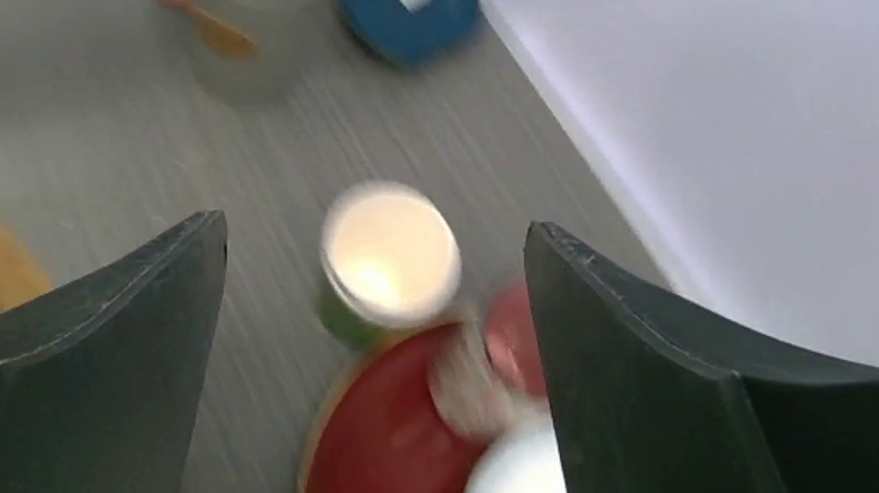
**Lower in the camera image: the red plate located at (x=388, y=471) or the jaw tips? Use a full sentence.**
The red plate located at (x=388, y=471) is lower in the camera image.

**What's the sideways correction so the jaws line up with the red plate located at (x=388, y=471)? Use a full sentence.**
I need to move sideways to line up with the red plate, and the move is 0.5 centimeters right.

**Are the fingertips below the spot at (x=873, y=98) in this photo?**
Yes.

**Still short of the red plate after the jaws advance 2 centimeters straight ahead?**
Yes.

